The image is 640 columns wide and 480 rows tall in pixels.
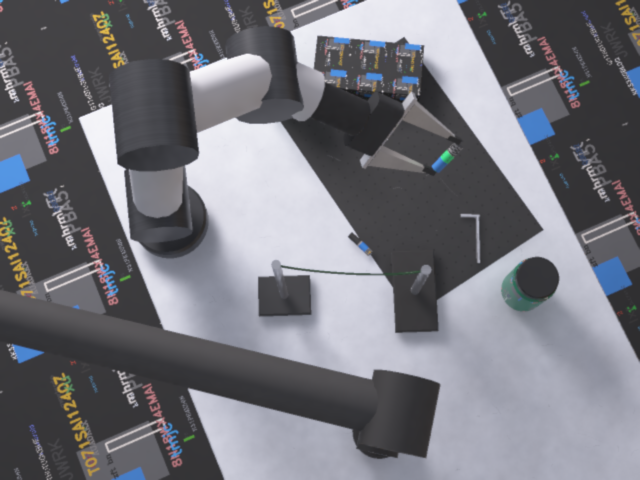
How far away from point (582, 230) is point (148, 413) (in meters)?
1.059

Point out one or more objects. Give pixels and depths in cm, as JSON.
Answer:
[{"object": "battery", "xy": [447, 157], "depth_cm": 137.1}]

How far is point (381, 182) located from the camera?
153.3 cm

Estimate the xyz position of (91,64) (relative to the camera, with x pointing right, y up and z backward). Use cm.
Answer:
(-54.3, 41.7, -232.2)

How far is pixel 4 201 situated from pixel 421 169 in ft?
4.039

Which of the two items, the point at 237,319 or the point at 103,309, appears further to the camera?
the point at 103,309

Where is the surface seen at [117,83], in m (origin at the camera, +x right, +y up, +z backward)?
(-0.216, 0.167, -1.041)

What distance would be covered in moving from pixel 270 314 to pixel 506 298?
0.356 metres

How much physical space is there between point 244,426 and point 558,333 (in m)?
0.494

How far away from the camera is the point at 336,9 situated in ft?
7.701

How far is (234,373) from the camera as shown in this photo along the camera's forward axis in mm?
841

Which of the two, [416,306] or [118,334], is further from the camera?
[416,306]

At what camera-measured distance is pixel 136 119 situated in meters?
1.021

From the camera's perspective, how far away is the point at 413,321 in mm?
1471

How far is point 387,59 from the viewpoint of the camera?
153.6cm

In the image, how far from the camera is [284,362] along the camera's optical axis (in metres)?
0.849

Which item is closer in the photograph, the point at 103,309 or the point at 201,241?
the point at 201,241

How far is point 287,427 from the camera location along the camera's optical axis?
1.454 m
